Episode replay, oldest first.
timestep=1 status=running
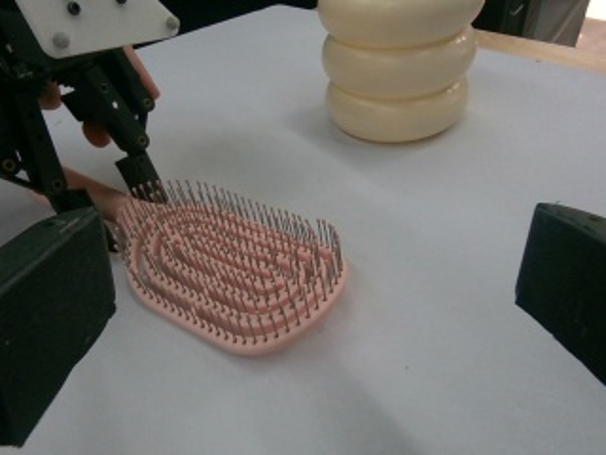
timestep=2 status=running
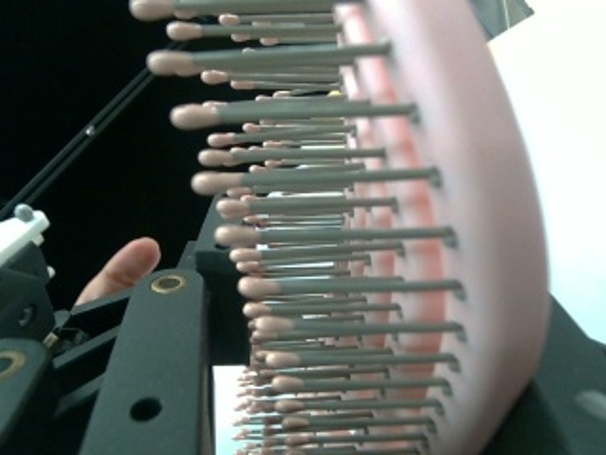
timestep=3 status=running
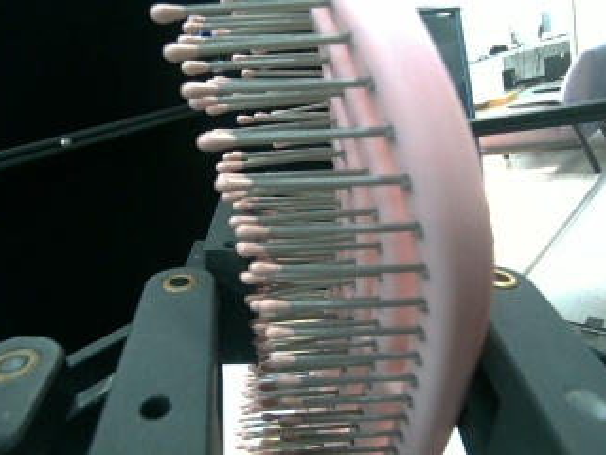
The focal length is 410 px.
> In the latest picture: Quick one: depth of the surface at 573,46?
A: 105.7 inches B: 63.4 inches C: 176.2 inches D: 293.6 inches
C
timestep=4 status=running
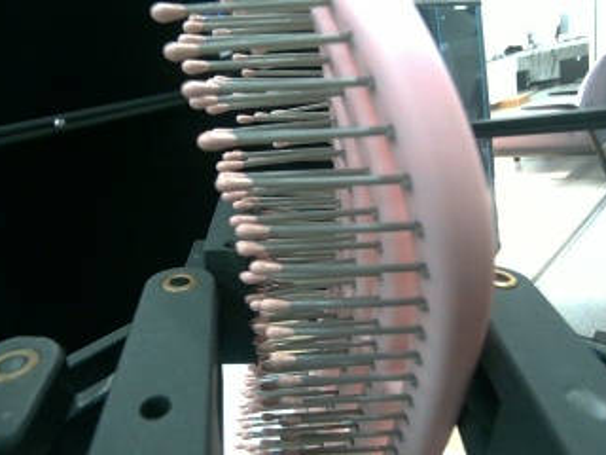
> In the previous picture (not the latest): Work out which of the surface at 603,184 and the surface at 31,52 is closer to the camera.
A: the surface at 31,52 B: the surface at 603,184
A
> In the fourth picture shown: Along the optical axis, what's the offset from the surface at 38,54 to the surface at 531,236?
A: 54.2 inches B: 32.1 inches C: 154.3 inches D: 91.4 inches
A
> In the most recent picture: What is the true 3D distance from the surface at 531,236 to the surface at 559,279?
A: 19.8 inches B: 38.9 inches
A
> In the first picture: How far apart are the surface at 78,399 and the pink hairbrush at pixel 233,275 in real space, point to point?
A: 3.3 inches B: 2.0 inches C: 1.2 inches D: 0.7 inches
A
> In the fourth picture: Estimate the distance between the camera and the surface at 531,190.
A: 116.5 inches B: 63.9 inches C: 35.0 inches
A
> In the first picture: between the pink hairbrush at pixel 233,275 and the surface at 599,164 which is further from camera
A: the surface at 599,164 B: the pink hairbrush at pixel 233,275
A
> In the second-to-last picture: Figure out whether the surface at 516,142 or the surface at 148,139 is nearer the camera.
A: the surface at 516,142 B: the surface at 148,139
B
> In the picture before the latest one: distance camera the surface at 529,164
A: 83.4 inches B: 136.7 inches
B
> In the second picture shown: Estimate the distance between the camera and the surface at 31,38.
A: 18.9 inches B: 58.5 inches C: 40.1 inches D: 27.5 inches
C
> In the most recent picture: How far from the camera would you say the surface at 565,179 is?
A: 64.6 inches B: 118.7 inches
B
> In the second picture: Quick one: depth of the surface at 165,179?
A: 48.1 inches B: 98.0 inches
A
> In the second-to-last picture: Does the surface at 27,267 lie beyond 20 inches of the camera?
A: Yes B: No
A
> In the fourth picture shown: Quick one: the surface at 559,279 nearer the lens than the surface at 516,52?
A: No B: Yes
B
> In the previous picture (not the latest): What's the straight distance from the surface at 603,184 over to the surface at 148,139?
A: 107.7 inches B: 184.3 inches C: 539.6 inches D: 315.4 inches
A
